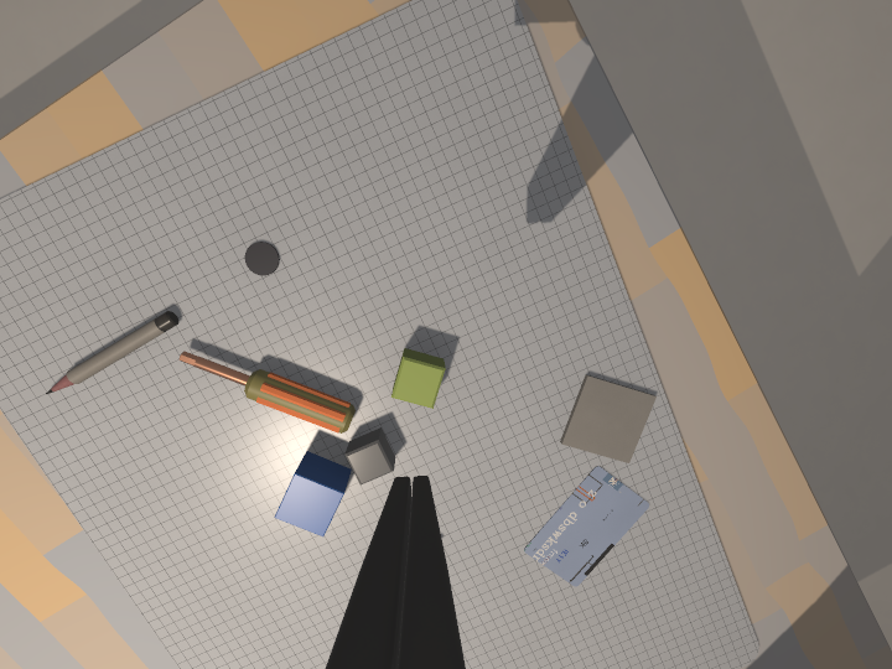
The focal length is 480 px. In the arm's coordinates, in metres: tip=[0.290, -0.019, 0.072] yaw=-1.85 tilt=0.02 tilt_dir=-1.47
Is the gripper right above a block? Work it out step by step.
Block: at (419, 378)
Going straight down, the gripper lands at: (416, 387)
Gap right in the picture ≈ 0.003 m
Gap up in the picture ≈ 0.005 m
Picture right, in the arm's axes = (cos(yaw), sin(yaw)) = (cos(-1.85), sin(-1.85)) = (-0.276, -0.961)
Picture up, in the arm's axes = (-sin(yaw), cos(yaw)) = (0.961, -0.276)
Move = gap right × picture right + gap up × picture up = 0.003 × (-0.276, -0.961) + 0.005 × (0.961, -0.276) = (0.004, -0.004) m
Goal = tip + move = (0.290, -0.019) + (0.004, -0.004) = (0.294, -0.023) m
Length of the move = √(0.004² + (-0.004)²) = 0.006 m
Lined up (within 0.02 m)? 0.006 < 0.02, so yes
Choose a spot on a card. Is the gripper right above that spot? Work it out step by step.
Card: at (586, 527)
Going straight down, the gripper lands at: (416, 387)
Gap right in the picture ≈ 0.122 m
Gap up in the picture ≈ -0.123 m
Picture right, in the arm's axes = (cos(yaw), sin(yaw)) = (cos(-1.85), sin(-1.85)) = (-0.276, -0.961)
Picture up, in the arm's axes = (-sin(yaw), cos(yaw)) = (0.961, -0.276)
Move = gap right × picture right + gap up × picture up = 0.122 × (-0.276, -0.961) + (-0.123) × (0.961, -0.276) = (-0.152, -0.083) m
Goal = tip + move = (0.290, -0.019) + (-0.152, -0.083) = (0.138, -0.102) m
Length of the move = √((-0.152)² + (-0.083)²) = 0.173 m
Lined up (within 0.02 m)? 0.173 ≥ 0.02, so no
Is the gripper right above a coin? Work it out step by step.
Coin: at (262, 258)
Going straight down, the gripper lands at: (416, 387)
Gap right in the picture ≈ -0.095 m
Gap up in the picture ≈ 0.082 m
Picture right, in the arm's axes = (cos(yaw), sin(yaw)) = (cos(-1.85), sin(-1.85)) = (-0.276, -0.961)
Picture up, in the arm's axes = (-sin(yaw), cos(yaw)) = (0.961, -0.276)
Move = gap right × picture right + gap up × picture up = -0.095 × (-0.276, -0.961) + 0.082 × (0.961, -0.276) = (0.105, 0.069) m
Goal = tip + move = (0.290, -0.019) + (0.105, 0.069) = (0.395, 0.050) m
Length of the move = √(0.105² + 0.069²) = 0.126 m
Lined up (within 0.02 m)? 0.126 ≥ 0.02, so no
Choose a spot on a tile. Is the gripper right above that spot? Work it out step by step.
Tile: at (607, 419)
Going straight down, the gripper lands at: (416, 387)
Gap right in the picture ≈ 0.132 m
Gap up in the picture ≈ -0.037 m
Picture right, in the arm's axes = (cos(yaw), sin(yaw)) = (cos(-1.85), sin(-1.85)) = (-0.276, -0.961)
Picture up, in the arm's axes = (-sin(yaw), cos(yaw)) = (0.961, -0.276)
Move = gap right × picture right + gap up × picture up = 0.132 × (-0.276, -0.961) + (-0.037) × (0.961, -0.276) = (-0.072, -0.117) m
Goal = tip + move = (0.290, -0.019) + (-0.072, -0.117) = (0.218, -0.136) m
Length of the move = √((-0.072)² + (-0.117)²) = 0.137 m
Lined up (within 0.02 m)? 0.137 ≥ 0.02, so no
